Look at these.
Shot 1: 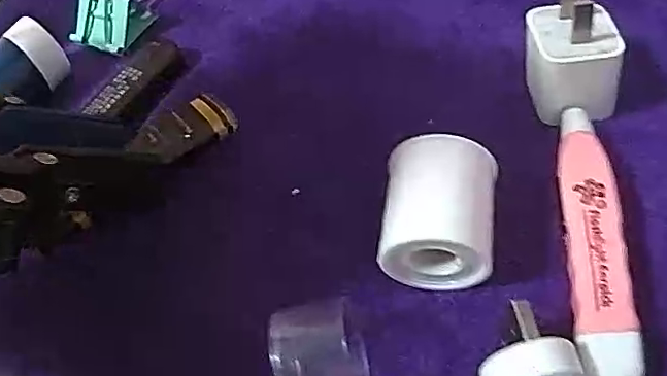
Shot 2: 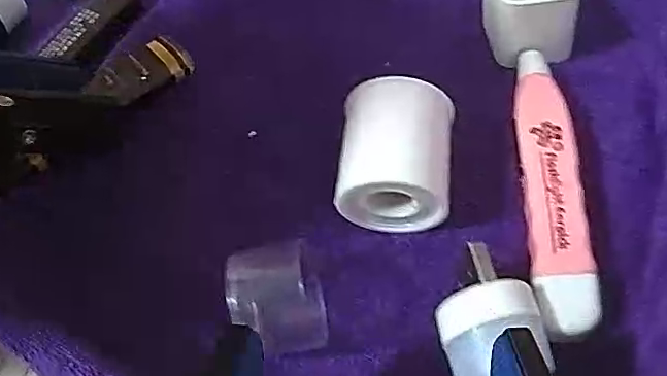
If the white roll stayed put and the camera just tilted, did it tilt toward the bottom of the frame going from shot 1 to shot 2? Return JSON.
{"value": "yes"}

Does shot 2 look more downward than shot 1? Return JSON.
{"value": "yes"}

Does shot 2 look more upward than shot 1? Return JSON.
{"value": "no"}

